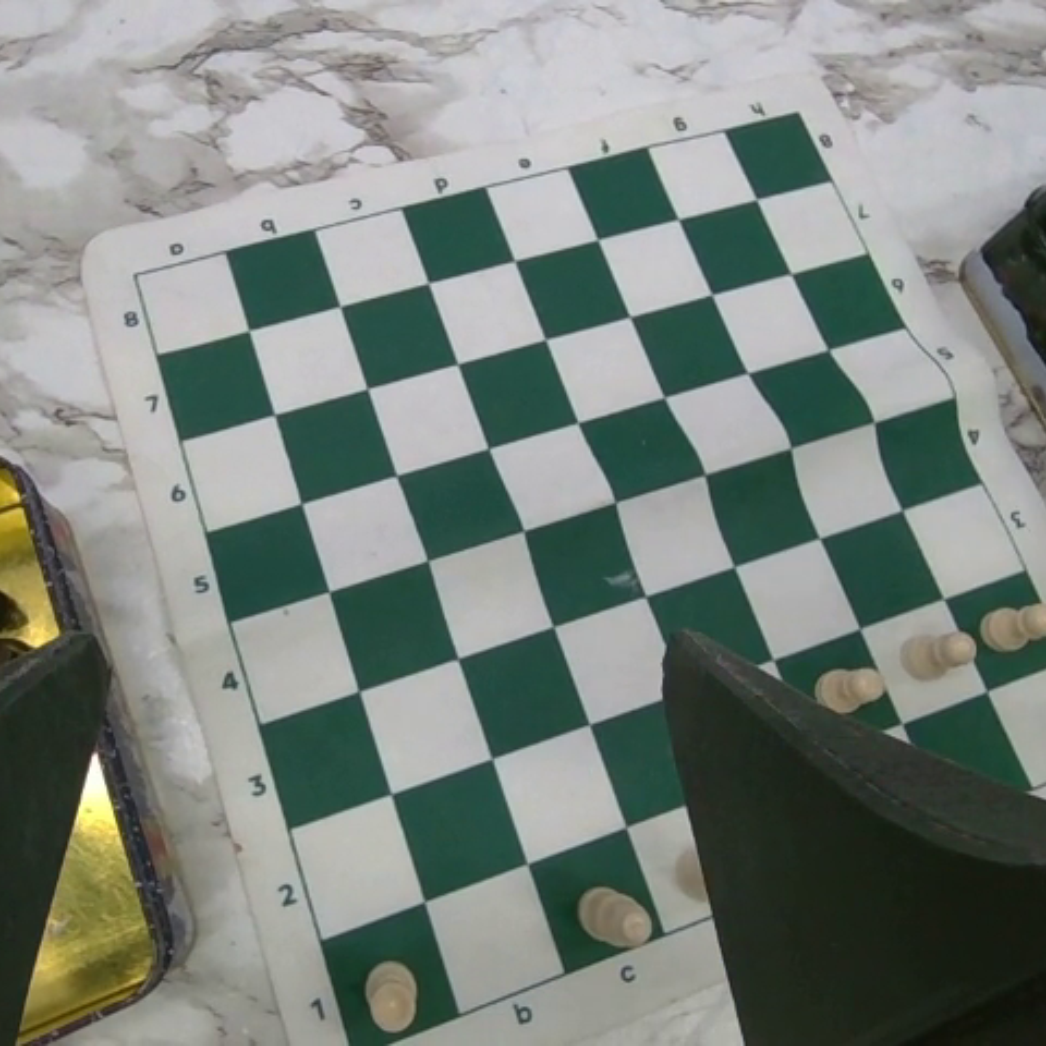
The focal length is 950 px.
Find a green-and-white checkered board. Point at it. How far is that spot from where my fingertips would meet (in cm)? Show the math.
Where the fingertips would meet: pixel (380, 654), depth ≈ 14.9 cm
Green-and-white checkered board: pixel (556, 408), depth ≈ 36.8 cm
Forward = object depth - fingertip depth = 36.8 - 14.9 = 21.9 cm
Right of the fingertips ≈ 5.8 cm
Down from the fingertips ≈ -6.8 cm
Distance = √(forward² + right² + down²) = √(21.9² + 5.8² + (-6.8)²) = 23.7 cm
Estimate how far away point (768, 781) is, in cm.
10.6
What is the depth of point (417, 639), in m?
0.339
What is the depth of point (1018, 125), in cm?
42.4
